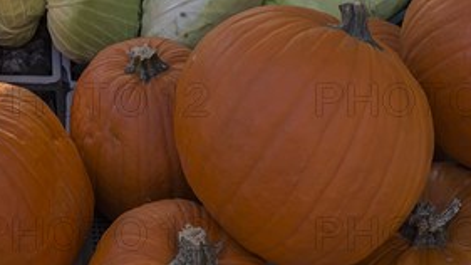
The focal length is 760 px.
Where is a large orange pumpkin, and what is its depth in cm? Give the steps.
Position in the image: (302, 136)
Endpoints: (225, 22), (379, 244)
Apparent size = sqrt((379 - 225)**2 + (244 - 22)**2) = 270 px
Real size ~ 24.9 cm
Distance from the camera = focal length * real size / apparent size = 760 * 24.9 / 270 = 70.1 cm
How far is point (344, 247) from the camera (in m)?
0.73
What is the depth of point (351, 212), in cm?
70.9
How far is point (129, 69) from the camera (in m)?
0.86
